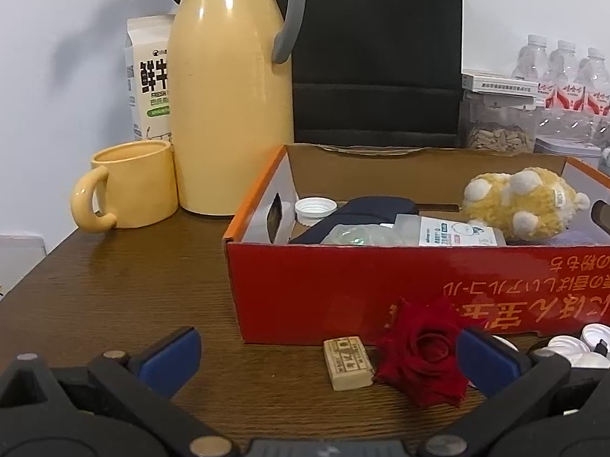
In reality, the small block seen at [347, 355] is 23 mm wide.
The distance from the camera to the jug seen at [229, 108] is 376 mm.
The depth at the paper bag seen at [375, 49] is 491 mm.
Of the mug seen at [133, 189] and the small block seen at [347, 355], the one with the larger depth is the mug.
